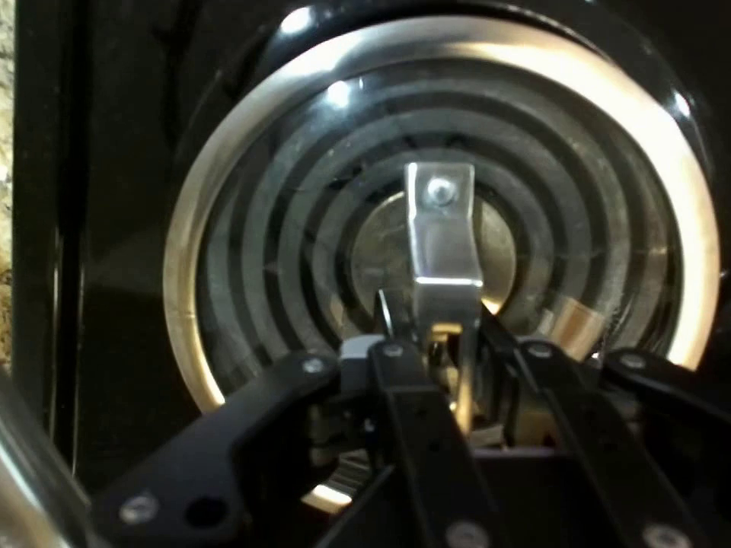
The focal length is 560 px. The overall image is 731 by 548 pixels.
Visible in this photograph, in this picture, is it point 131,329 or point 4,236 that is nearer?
point 131,329

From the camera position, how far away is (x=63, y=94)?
0.17 meters

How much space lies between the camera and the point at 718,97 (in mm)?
191

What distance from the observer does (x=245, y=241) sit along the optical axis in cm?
18.3

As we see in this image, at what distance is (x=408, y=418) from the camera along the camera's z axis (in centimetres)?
9.4

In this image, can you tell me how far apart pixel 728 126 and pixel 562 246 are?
72 mm

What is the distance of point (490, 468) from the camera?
0.08 m

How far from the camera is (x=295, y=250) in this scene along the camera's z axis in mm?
183

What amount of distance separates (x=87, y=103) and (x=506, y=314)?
15.5 centimetres

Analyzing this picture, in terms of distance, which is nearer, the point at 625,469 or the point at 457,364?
the point at 625,469

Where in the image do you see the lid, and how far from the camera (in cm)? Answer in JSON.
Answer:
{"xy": [443, 38], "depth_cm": 16.1}

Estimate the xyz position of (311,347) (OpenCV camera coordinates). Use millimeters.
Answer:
(-19, 26, 193)

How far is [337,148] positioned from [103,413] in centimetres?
13.6

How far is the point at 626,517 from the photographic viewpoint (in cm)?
7.6

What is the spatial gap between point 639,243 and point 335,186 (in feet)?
0.32

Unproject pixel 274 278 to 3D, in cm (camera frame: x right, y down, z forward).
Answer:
(-3.1, 0.2, 18.7)

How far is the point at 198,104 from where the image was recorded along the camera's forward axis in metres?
0.18

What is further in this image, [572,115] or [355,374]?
[572,115]
